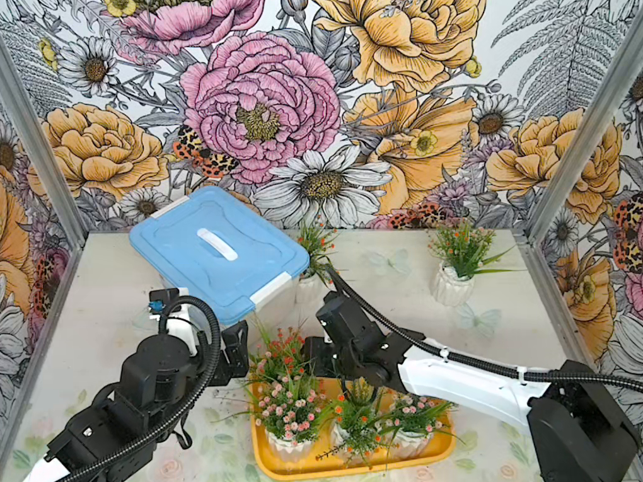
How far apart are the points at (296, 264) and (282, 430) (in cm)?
32.3
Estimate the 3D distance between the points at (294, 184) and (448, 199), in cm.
39.5
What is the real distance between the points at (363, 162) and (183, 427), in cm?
75.0
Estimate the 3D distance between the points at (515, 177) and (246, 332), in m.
0.84
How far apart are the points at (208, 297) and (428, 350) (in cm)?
43.6
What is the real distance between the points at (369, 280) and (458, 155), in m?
0.35
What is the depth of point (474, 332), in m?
1.06
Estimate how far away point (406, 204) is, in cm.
122.5
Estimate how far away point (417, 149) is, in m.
1.10
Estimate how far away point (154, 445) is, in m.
0.52
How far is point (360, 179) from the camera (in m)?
1.16
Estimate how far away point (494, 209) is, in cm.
124.1
